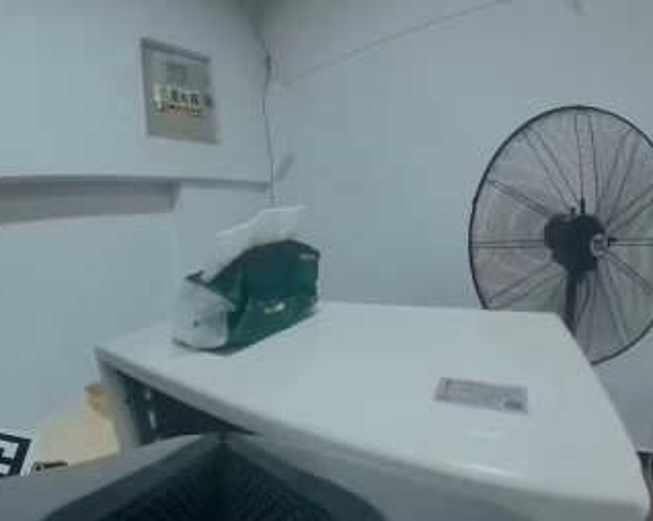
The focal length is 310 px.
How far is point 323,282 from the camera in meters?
1.898

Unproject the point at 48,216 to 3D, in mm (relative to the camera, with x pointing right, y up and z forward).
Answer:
(-1140, 220, 959)

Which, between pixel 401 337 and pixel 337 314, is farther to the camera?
pixel 337 314

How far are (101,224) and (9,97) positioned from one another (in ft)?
2.239

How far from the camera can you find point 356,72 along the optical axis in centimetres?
167.6

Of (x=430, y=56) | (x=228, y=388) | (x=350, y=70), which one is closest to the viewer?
(x=228, y=388)

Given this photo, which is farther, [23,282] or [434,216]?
[434,216]

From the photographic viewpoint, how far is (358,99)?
1.695m

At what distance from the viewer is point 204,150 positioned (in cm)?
152.3

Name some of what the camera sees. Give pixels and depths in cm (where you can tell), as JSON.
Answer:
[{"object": "standing fan", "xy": [578, 232]}, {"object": "green tissue pack", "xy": [253, 294], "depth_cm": 26.2}]

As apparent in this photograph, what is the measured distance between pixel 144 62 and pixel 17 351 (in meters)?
1.521

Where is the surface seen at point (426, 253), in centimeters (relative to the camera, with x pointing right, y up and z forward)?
(49.6, 3.8, 160.4)

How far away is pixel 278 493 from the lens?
72 millimetres

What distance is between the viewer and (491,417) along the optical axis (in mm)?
143

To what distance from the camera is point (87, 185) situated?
1114mm

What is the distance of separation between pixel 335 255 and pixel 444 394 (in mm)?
1682

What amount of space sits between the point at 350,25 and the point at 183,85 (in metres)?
1.008

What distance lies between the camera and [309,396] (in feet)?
0.562
